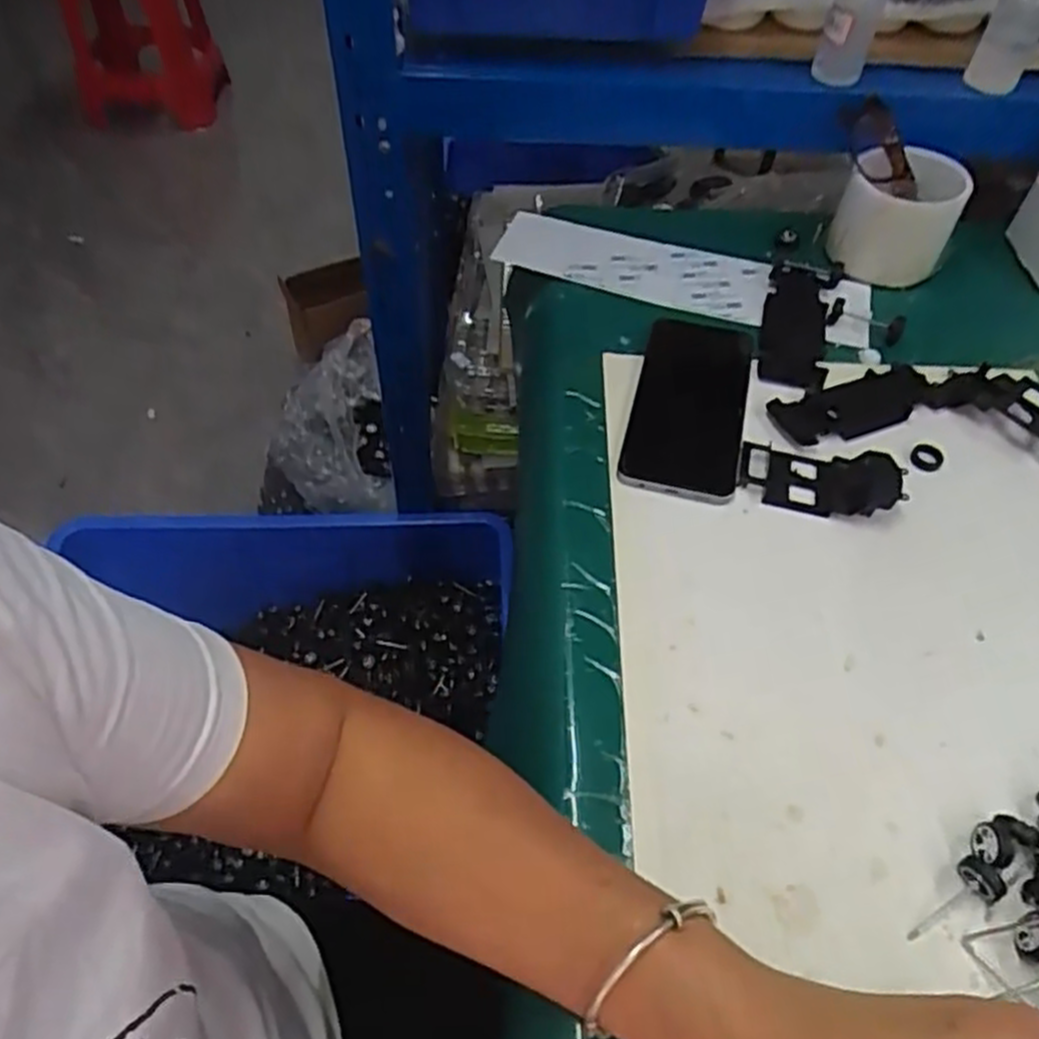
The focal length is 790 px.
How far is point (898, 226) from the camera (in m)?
0.575
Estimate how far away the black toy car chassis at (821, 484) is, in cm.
49.2
